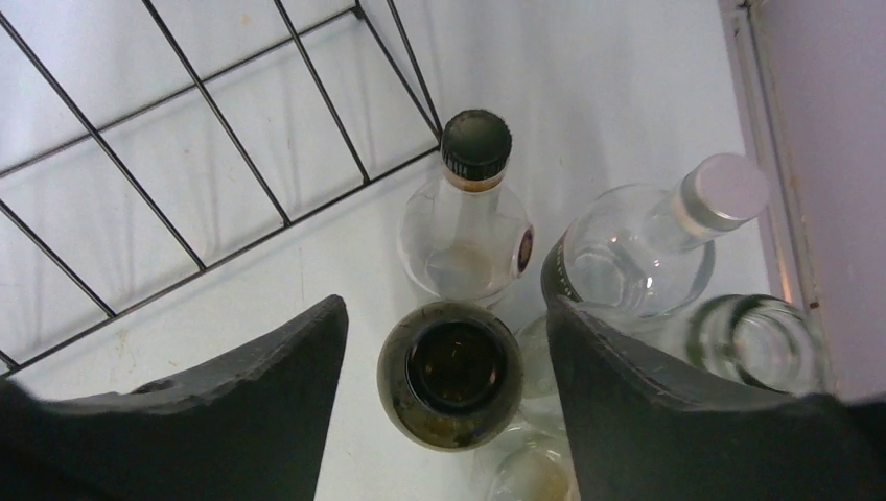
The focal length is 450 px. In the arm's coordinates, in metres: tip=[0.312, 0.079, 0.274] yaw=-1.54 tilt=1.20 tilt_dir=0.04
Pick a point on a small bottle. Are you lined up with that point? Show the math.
Small bottle: at (629, 261)
Spot straight below the gripper: (452, 363)
Offset right in the picture ≈ 0.109 m
Offset up in the picture ≈ 0.049 m
Picture right, in the arm's axes = (cos(yaw), sin(yaw)) = (cos(-1.54), sin(-1.54)) = (0.031, -1.000)
Picture up, in the arm's axes = (-sin(yaw), cos(yaw)) = (1.000, 0.031)
Move = offset right · picture right + offset up · picture up = 0.109 · (0.031, -1.000) + 0.049 · (1.000, 0.031) = (0.052, -0.107) m
Goal = tip + move = (0.312, 0.079) + (0.052, -0.107) = (0.364, -0.028) m
Length of the move = √(0.052² + (-0.107)²) = 0.119 m
Lined up (within 0.02 m)? 0.119 ≥ 0.02, so no
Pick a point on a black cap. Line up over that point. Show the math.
Black cap: at (474, 145)
Spot straight below the gripper: (452, 363)
Offset right in the picture ≈ 0.012 m
Offset up in the picture ≈ 0.066 m
Picture right, in the arm's axes = (cos(yaw), sin(yaw)) = (cos(-1.54), sin(-1.54)) = (0.031, -1.000)
Picture up, in the arm's axes = (-sin(yaw), cos(yaw)) = (1.000, 0.031)
Move = offset right · picture right + offset up · picture up = 0.012 · (0.031, -1.000) + 0.066 · (1.000, 0.031) = (0.066, -0.010) m
Goal = tip + move = (0.312, 0.079) + (0.066, -0.010) = (0.378, 0.069) m
Length of the move = √(0.066² + (-0.010)²) = 0.067 m
Lined up to begin with (within 0.02 m)? 0.067 ≥ 0.02, so no
